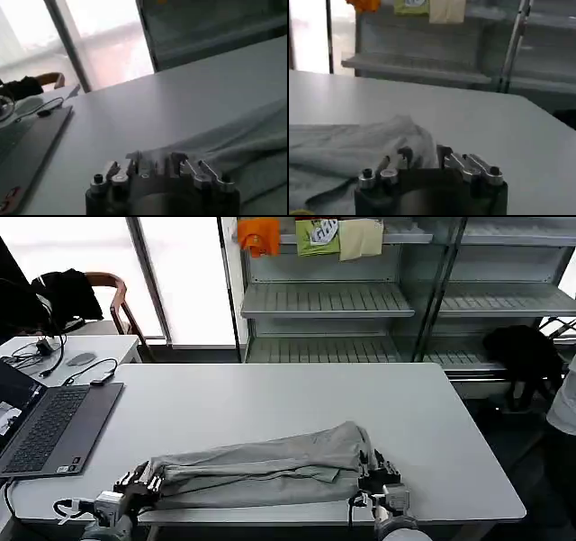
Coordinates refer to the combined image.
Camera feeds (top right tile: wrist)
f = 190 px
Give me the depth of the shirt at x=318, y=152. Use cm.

22.4 centimeters

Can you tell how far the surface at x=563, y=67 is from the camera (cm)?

154.9 centimeters

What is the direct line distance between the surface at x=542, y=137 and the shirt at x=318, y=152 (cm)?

39.2 centimeters

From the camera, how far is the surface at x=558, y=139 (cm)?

39.4 centimeters

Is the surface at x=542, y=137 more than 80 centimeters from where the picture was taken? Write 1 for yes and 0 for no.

0

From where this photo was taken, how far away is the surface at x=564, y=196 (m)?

0.245 meters

